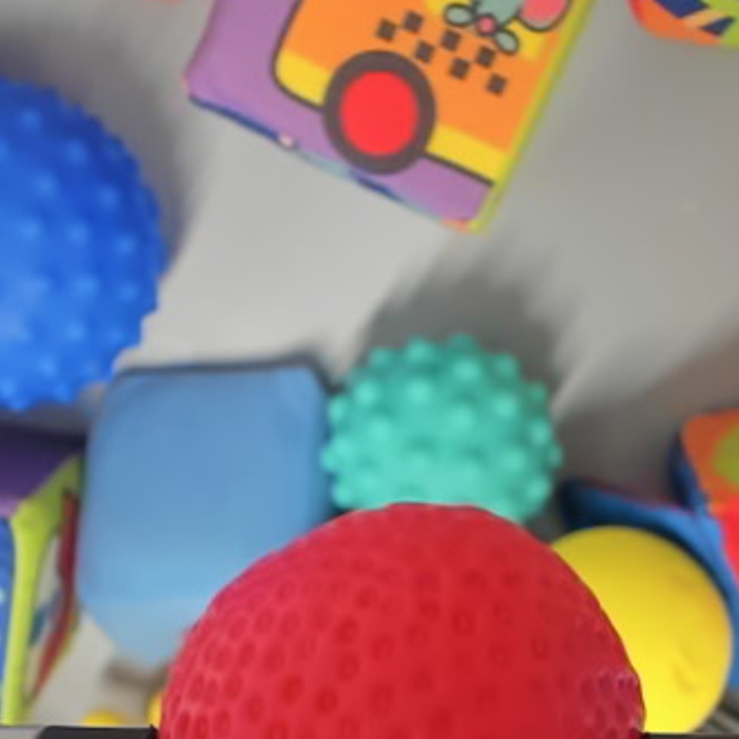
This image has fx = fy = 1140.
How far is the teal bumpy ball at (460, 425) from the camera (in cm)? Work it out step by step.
Real span ≈ 6.3 cm
Endpoints: (331, 417), (553, 432)
Apparent span = √((553 − 331)² + (432 − 417)²) = 223 px
Depth = focal length × real span / apparent span = 1140 × 6.3 / 223 = 32.2 cm
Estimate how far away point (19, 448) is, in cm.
33.8
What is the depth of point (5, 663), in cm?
30.8
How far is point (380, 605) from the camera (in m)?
0.10
